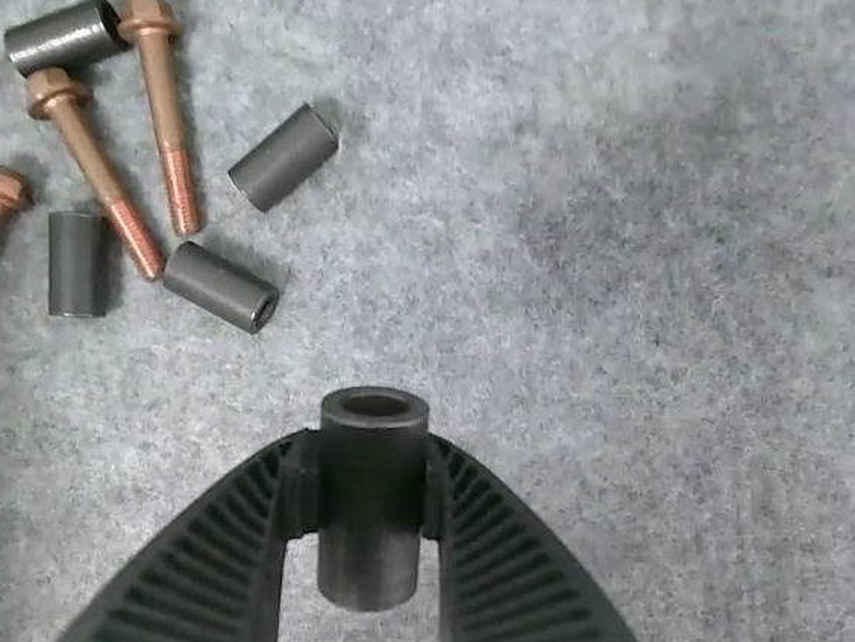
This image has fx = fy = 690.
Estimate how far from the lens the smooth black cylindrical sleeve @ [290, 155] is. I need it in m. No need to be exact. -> 0.22 metres.
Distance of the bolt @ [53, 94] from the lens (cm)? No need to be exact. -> 22 centimetres.
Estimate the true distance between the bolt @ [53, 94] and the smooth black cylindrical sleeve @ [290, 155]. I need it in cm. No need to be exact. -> 8 centimetres.
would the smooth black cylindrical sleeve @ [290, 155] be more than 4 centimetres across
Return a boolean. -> False
